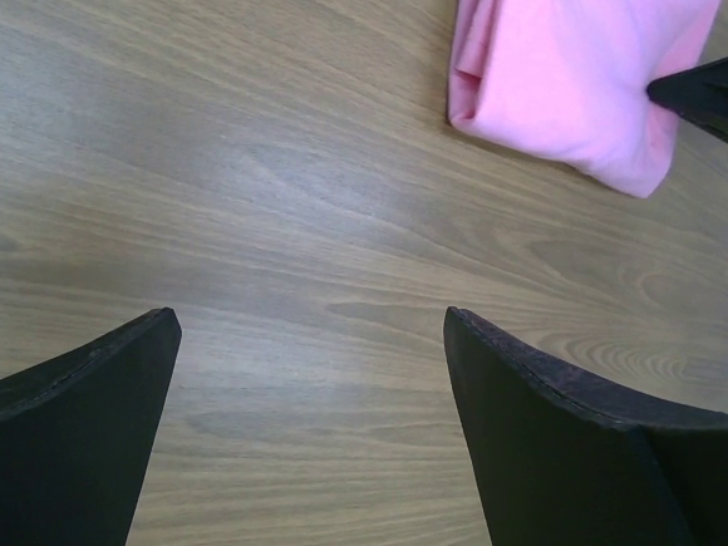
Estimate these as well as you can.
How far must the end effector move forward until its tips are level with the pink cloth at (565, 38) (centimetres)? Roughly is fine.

22 cm

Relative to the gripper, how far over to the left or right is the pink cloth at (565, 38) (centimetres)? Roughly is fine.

right: 15 cm

